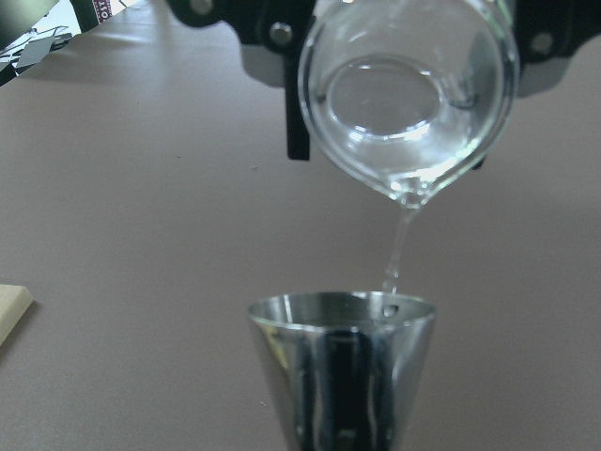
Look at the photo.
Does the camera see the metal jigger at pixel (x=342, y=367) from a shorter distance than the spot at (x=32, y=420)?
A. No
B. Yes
B. Yes
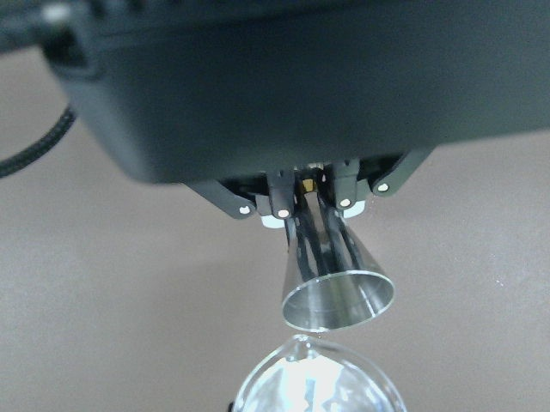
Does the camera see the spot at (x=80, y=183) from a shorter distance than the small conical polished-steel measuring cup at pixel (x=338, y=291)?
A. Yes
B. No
B. No
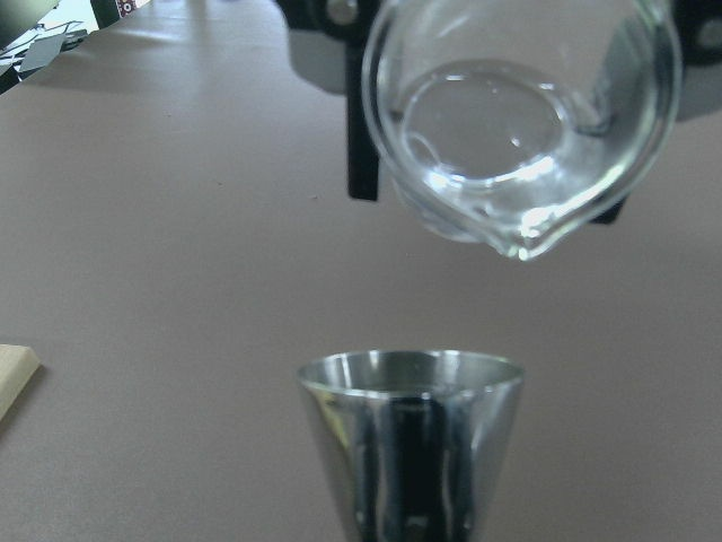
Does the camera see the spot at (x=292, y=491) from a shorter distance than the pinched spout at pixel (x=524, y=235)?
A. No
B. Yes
A. No
